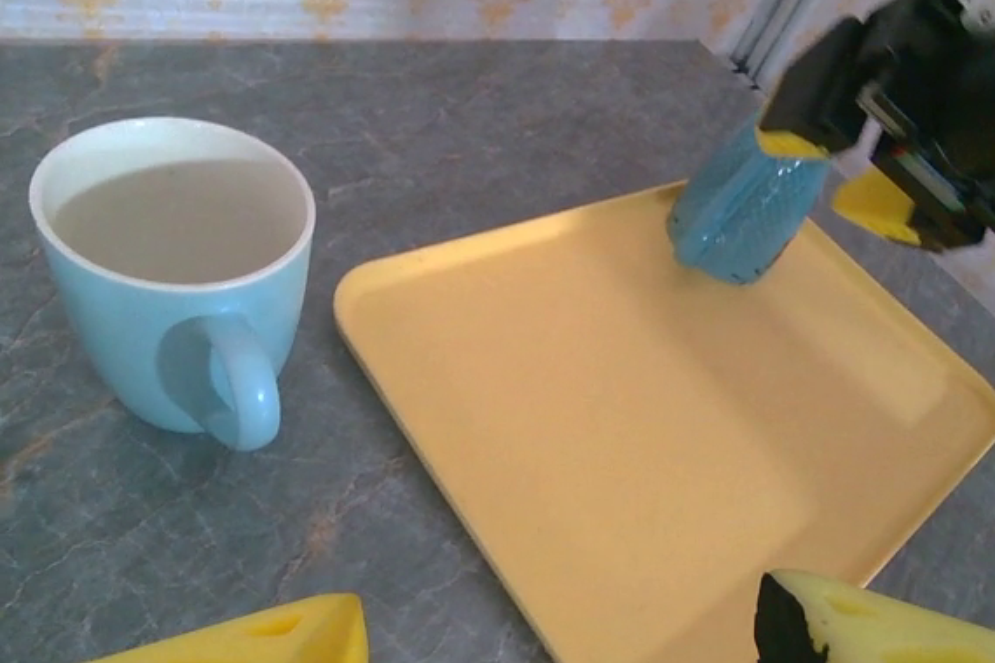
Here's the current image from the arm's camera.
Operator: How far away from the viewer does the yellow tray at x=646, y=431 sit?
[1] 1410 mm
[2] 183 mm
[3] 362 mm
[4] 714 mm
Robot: [3]
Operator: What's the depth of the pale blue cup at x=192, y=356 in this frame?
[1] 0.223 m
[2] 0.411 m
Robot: [1]
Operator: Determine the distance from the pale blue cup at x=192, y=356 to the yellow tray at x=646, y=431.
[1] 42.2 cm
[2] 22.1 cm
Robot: [2]
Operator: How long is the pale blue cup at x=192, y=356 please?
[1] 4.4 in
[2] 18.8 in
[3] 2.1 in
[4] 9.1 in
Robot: [1]
